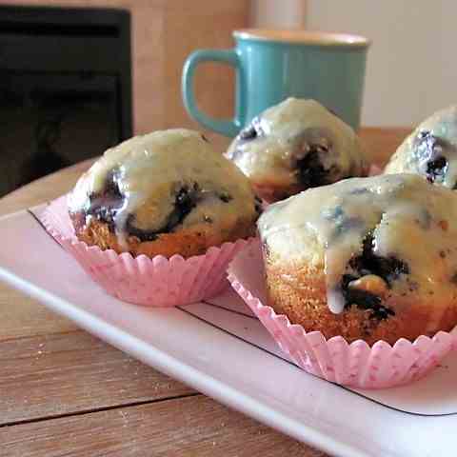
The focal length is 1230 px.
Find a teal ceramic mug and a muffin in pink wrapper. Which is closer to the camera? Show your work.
Teal ceramic mug: at (285, 74), depth ≈ 68.2 cm
Muffin in pink wrapper: at (157, 219), depth ≈ 48.5 cm
Depths: 48.5 < 68.2
Closer to the camera: muffin in pink wrapper
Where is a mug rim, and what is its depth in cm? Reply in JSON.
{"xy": [303, 37], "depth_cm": 70.8}
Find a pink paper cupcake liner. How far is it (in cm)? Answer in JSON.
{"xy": [144, 268], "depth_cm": 48.7}
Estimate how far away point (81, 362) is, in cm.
45.0
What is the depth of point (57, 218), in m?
0.546
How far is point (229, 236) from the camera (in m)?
0.494
